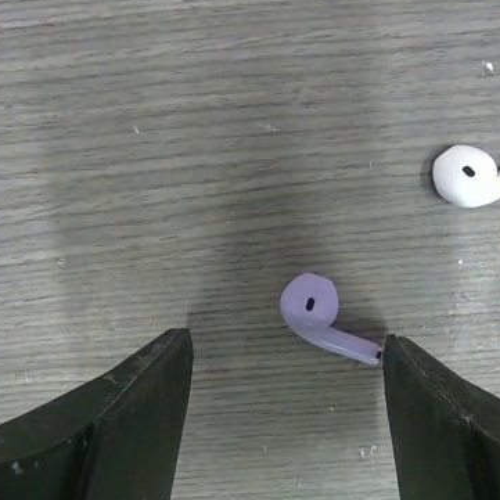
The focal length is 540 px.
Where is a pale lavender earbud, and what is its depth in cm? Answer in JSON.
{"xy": [309, 301], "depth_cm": 14.9}
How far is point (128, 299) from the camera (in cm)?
15.3
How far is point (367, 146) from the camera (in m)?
0.15
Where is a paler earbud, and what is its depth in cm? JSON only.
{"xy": [468, 180], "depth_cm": 13.7}
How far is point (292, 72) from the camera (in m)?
0.14
